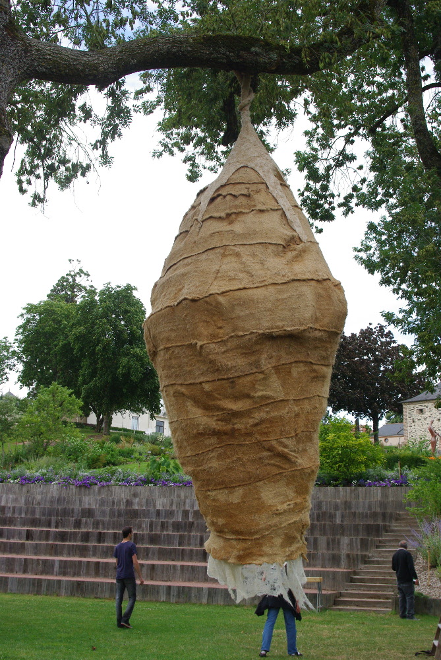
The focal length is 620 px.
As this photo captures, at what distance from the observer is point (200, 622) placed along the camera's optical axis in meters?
8.58

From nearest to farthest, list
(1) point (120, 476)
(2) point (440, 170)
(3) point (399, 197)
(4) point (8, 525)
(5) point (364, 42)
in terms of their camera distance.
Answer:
(5) point (364, 42) < (2) point (440, 170) < (3) point (399, 197) < (4) point (8, 525) < (1) point (120, 476)

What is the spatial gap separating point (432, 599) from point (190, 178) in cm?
770

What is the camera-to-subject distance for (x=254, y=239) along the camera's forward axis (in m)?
2.87

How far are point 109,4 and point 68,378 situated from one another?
112ft

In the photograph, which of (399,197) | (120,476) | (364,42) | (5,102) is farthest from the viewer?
(120,476)

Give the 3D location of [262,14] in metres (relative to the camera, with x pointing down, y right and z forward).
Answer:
(-2.90, 0.39, 5.69)

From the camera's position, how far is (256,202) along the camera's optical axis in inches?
120

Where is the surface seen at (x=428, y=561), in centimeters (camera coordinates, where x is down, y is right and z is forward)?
(419, 377, 1116)

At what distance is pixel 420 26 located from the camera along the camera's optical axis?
7.56 m

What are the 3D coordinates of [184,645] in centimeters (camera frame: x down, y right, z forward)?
(365, -42, 714)

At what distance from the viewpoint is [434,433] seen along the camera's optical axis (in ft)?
90.5

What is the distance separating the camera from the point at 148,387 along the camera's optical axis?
114ft

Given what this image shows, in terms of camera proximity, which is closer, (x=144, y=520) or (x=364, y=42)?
(x=364, y=42)

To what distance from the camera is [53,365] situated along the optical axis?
131 feet

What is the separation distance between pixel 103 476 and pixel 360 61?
531 inches

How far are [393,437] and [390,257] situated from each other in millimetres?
51278

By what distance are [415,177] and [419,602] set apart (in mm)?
7085

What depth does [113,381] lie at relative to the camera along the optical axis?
35.0 m

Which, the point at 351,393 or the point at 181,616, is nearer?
the point at 181,616

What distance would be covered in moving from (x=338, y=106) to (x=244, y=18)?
173 centimetres

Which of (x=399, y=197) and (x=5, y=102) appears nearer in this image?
(x=5, y=102)

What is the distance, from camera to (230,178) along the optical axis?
3.20 m
